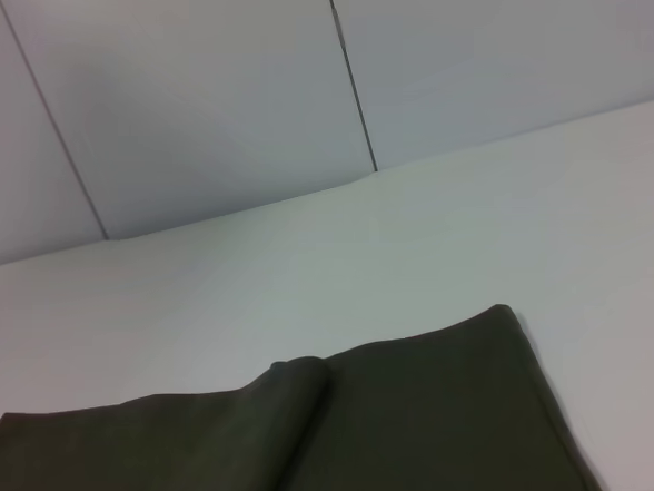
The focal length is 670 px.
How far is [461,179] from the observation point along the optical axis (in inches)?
30.56

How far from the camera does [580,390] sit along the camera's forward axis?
1.255ft

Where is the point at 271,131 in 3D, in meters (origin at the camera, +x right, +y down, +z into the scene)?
(-0.070, -0.144, 0.859)

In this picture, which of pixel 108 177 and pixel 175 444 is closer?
pixel 175 444

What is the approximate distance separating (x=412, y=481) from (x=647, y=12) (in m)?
0.645

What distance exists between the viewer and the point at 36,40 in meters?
0.851

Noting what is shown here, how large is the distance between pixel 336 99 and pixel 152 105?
23.4cm

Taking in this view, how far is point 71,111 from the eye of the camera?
2.897 ft

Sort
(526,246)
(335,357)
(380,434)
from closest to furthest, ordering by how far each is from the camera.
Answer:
(380,434)
(335,357)
(526,246)

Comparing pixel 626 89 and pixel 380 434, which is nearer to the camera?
pixel 380 434

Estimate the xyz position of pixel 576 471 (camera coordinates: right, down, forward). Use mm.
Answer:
(121, 110, 328)

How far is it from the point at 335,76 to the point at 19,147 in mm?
434

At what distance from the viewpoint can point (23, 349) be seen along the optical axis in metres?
0.690

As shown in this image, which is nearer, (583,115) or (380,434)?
(380,434)

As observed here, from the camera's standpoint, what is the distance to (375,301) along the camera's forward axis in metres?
0.560

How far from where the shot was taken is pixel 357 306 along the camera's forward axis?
55.8 cm

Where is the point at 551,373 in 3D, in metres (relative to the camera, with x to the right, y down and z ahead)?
(0.135, 0.077, 0.404)

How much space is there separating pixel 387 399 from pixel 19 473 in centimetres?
26.5

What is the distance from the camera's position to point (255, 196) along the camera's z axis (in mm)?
896

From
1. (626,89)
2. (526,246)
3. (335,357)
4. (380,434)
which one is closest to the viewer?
(380,434)

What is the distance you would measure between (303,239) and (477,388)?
1.221ft

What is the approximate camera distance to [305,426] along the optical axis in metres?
0.424

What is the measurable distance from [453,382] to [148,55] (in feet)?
1.983
